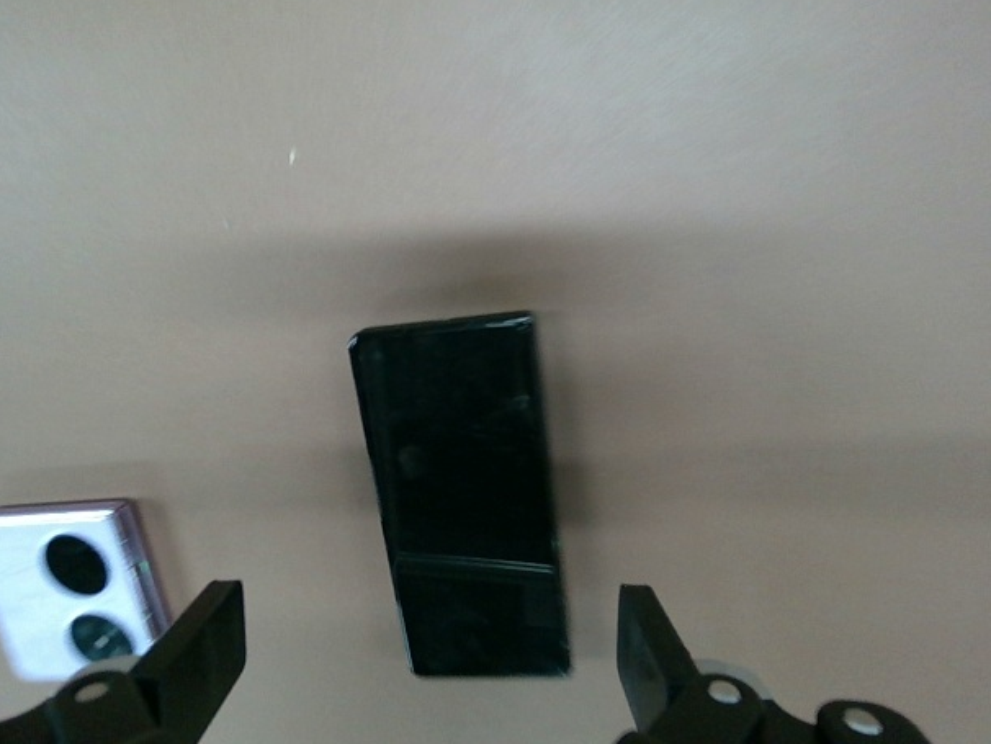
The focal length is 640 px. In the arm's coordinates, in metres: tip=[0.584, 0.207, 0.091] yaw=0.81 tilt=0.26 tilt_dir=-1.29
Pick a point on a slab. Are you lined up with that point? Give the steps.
Slab: pixel (460, 483)
Spot straight below the gripper: (472, 461)
Error right in the image ≈ -0.004 m
Error up in the image ≈ -0.009 m
Image right, in the arm's axes = (cos(yaw), sin(yaw)) = (cos(0.81), sin(0.81)) = (0.689, 0.724)
Image up, in the arm's axes = (-sin(yaw), cos(yaw)) = (-0.724, 0.689)
Move = error right × image right + error up × image up = -0.004 × (0.689, 0.724) + (-0.009) × (-0.724, 0.689) = (0.004, -0.009) m
Goal = tip + move = (0.584, 0.207) + (0.004, -0.009) = (0.588, 0.198) m
Length of the move = √(0.004² + (-0.009)²) = 0.010 m
Lined up (within 0.02 m)? 0.010 < 0.02, so yes
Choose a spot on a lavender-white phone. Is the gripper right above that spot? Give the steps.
Lavender-white phone: pixel (64, 591)
Spot straight below the gripper: (472, 461)
Error right in the image ≈ -0.185 m
Error up in the image ≈ -0.073 m
Image right, in the arm's axes = (cos(yaw), sin(yaw)) = (cos(0.81), sin(0.81)) = (0.689, 0.724)
Image up, in the arm's axes = (-sin(yaw), cos(yaw)) = (-0.724, 0.689)
Move = error right × image right + error up × image up = -0.185 × (0.689, 0.724) + (-0.073) × (-0.724, 0.689) = (-0.075, -0.184) m
Goal = tip + move = (0.584, 0.207) + (-0.075, -0.184) = (0.509, 0.023) m
Length of the move = √((-0.075)² + (-0.184)²) = 0.199 m
Lined up (within 0.02 m)? 0.199 ≥ 0.02, so no
